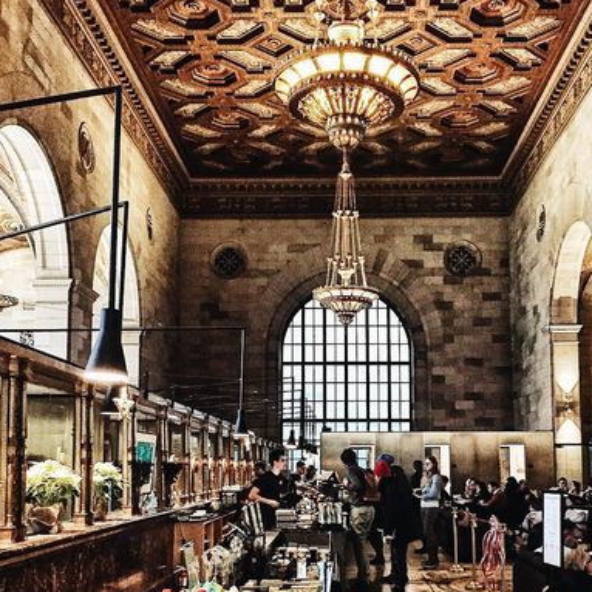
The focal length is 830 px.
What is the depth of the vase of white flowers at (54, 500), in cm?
378.1
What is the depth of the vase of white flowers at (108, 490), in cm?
469.1
